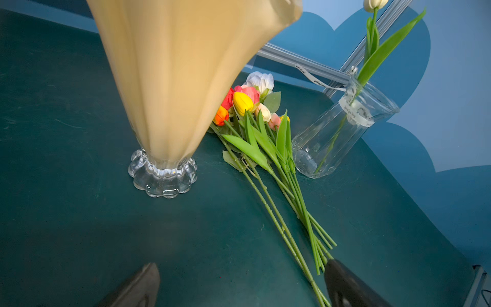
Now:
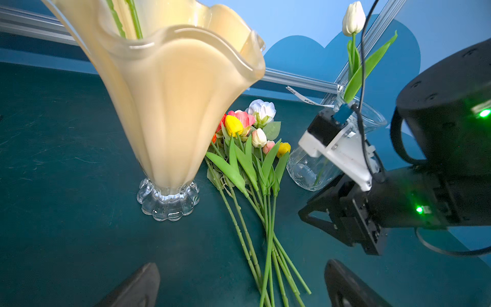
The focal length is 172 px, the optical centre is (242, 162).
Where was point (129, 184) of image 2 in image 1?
[119, 155]
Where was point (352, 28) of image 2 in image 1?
[375, 2]
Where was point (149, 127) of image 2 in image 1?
[149, 78]
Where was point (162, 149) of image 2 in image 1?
[162, 110]
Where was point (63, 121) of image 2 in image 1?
[41, 77]
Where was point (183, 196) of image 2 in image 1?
[181, 172]
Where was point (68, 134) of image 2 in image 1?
[47, 93]
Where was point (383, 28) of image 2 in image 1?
[397, 14]
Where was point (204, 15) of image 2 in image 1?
out of view
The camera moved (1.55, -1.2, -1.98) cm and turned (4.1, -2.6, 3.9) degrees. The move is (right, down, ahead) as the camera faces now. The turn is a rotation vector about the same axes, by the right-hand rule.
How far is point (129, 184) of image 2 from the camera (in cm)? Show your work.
Same point in image 1: (119, 155)
Lens distortion: small
Without the rotation = (119, 155) rotated by (-4.1, 2.6, -3.9) degrees = (131, 175)
Disparity in y = 175 - 184 = -9 px, too small to triangulate
Estimated depth ≈ 25.7 cm
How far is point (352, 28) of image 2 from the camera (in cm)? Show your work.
Same point in image 1: (375, 2)
Lens distortion: small, but non-square pixels can throw off triangulation
Estimated depth ≈ 28.6 cm
